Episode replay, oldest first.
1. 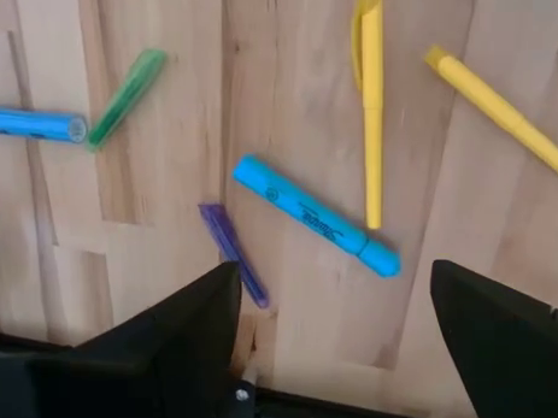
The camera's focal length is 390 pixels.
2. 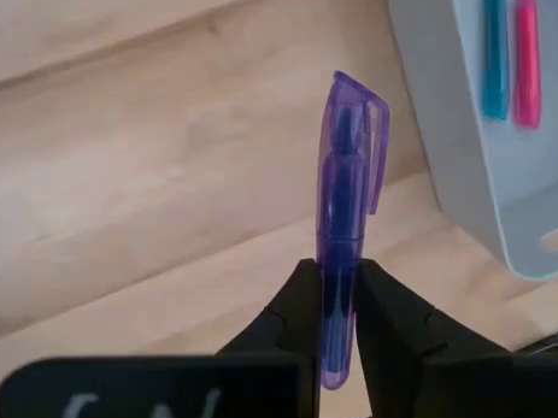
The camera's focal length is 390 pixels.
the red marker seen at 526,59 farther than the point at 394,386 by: 17.7 cm
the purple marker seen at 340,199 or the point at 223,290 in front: the purple marker seen at 340,199
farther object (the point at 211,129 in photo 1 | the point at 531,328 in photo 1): the point at 211,129 in photo 1
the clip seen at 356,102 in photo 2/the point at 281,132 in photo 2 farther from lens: the point at 281,132 in photo 2
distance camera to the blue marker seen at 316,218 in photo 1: 23.9 cm
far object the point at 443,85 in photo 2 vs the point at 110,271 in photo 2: the point at 110,271 in photo 2
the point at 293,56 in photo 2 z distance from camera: 23.4 cm
